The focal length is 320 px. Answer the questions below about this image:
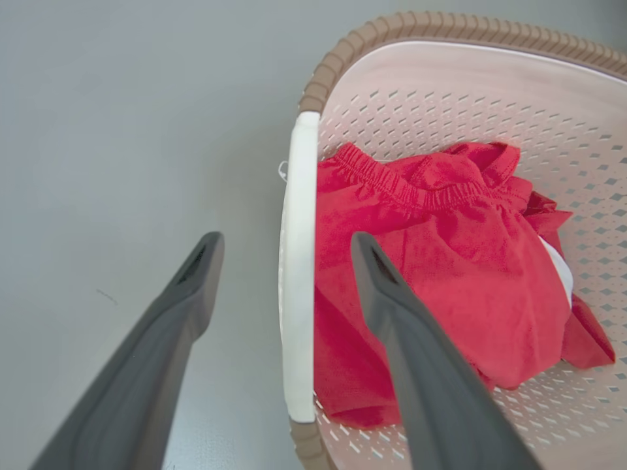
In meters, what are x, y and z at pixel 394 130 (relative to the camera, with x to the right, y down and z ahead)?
(0.049, -0.064, 0.197)

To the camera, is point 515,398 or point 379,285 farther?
point 515,398

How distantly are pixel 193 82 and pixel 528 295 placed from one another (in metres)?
0.26

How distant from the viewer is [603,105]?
19.0 centimetres

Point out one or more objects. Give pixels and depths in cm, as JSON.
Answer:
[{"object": "red clothes", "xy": [447, 260], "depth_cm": 16.5}]

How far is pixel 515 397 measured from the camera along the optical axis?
22.2 centimetres

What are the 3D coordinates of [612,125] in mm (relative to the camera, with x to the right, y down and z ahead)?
(179, -66, 199)

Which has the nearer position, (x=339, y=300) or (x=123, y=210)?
(x=339, y=300)

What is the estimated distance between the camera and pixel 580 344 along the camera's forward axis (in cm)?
23.1

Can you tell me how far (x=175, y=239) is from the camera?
0.23 m

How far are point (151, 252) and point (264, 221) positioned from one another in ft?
0.29

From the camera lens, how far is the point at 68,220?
21.2cm

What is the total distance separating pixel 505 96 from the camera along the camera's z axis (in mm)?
186

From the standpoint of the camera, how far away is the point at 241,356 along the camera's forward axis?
229 mm

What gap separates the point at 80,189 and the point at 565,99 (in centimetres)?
32.2

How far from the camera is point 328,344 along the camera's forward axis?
0.522ft

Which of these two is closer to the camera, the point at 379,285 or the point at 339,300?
the point at 379,285

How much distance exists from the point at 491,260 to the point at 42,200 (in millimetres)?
293
